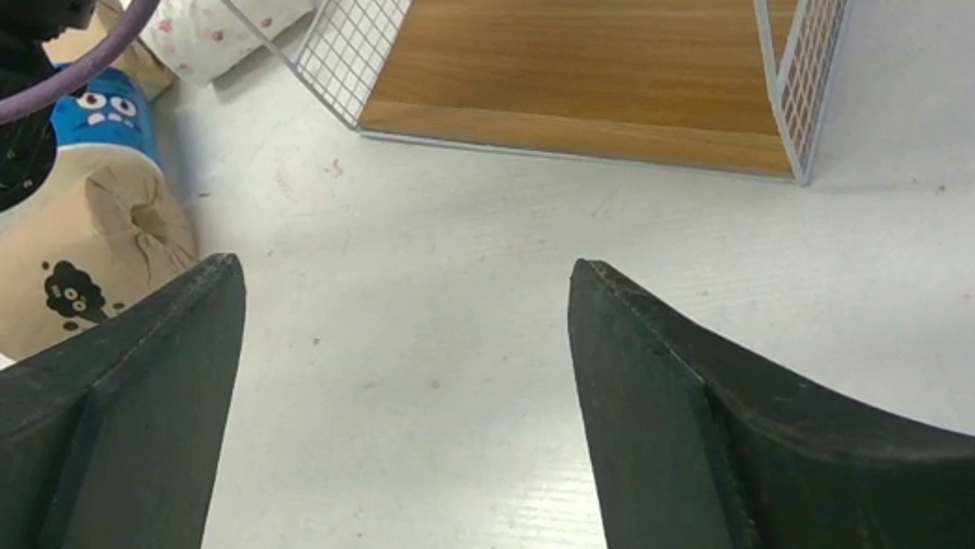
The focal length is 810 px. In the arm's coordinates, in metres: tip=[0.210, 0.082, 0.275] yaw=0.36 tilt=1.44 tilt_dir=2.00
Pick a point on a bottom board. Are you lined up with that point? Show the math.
Bottom board: at (575, 47)
Going straight down, the gripper lands at: (720, 500)
Error right in the picture ~ -0.036 m
Error up in the picture ~ 0.268 m
Picture right, in the arm's axes = (cos(yaw), sin(yaw)) = (cos(0.36), sin(0.36)) = (0.936, 0.352)
Picture up, in the arm's axes = (-sin(yaw), cos(yaw)) = (-0.352, 0.936)
Move = error right * picture right + error up * picture up = -0.036 * (0.936, 0.352) + 0.268 * (-0.352, 0.936) = (-0.128, 0.238) m
Goal = tip + move = (0.210, 0.082) + (-0.128, 0.238) = (0.082, 0.320) m
Length of the move = sqrt((-0.128)**2 + 0.238**2) = 0.270 m
Lined up (within 0.02 m)? 0.270 >= 0.02, so no
